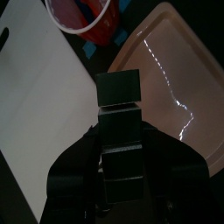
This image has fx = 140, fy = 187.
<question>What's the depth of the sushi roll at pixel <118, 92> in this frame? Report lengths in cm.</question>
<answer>Roughly 11.9 cm.</answer>
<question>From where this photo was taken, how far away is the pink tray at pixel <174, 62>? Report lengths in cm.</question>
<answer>Roughly 24.4 cm.</answer>
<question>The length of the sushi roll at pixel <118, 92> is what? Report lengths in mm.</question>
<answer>Roughly 36 mm.</answer>
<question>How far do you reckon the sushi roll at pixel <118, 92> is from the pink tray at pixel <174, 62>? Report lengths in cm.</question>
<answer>Roughly 17.2 cm.</answer>
